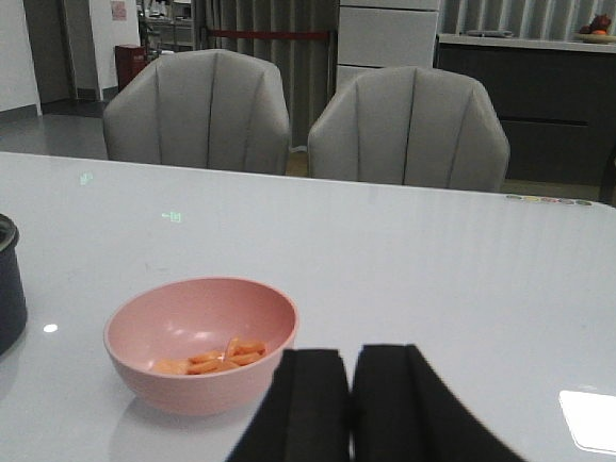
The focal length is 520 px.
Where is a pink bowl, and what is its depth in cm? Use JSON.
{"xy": [185, 318], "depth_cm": 42.7}
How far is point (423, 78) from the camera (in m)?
1.317
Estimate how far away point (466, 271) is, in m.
0.614
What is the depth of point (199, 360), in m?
0.412
